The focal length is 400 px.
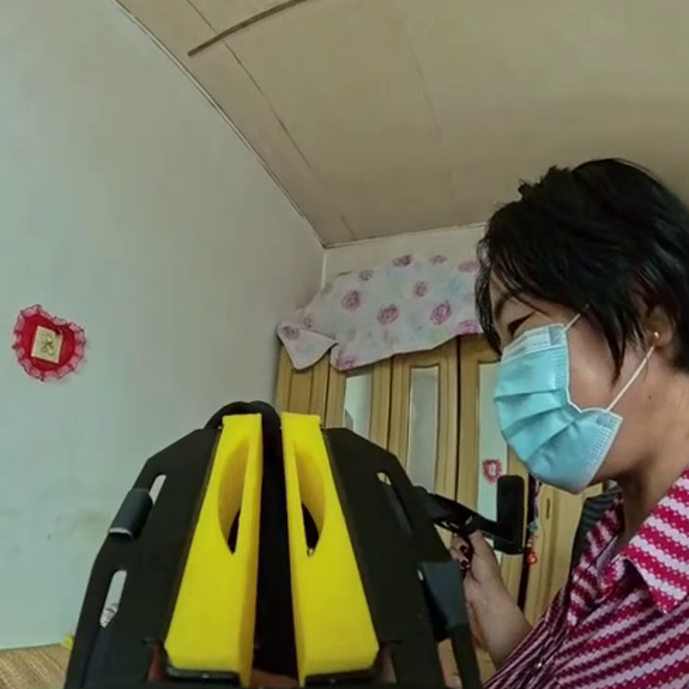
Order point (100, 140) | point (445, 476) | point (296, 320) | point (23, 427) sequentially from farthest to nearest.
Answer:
point (296, 320) > point (445, 476) > point (100, 140) > point (23, 427)

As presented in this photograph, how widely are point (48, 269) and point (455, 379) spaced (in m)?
2.612

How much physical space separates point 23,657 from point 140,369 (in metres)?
1.610

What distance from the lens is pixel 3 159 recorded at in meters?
1.305

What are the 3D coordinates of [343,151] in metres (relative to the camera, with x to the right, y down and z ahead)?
(0.035, -1.692, 3.343)

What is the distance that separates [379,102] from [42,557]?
3.619m

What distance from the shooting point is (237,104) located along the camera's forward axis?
2874 mm

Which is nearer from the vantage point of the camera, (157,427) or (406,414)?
(157,427)

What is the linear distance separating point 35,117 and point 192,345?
1649mm

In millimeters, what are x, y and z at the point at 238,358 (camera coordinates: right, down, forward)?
(-782, 90, 2896)

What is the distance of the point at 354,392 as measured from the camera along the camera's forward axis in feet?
10.201

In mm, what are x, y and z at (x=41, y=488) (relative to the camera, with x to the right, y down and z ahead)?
(-1335, 584, 1326)

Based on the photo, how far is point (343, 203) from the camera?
395.9 cm

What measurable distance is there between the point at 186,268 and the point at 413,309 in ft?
5.445

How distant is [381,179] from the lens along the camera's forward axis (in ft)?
11.933

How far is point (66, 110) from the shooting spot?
1630mm

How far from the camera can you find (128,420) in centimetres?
187.7

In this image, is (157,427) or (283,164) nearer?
(157,427)

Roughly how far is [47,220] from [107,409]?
3.297 ft

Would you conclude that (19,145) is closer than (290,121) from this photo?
Yes

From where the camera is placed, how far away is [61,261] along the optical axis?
5.239 feet

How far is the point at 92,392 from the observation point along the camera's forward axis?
168.2 centimetres

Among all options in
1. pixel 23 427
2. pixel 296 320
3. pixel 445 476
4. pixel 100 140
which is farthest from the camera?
pixel 296 320
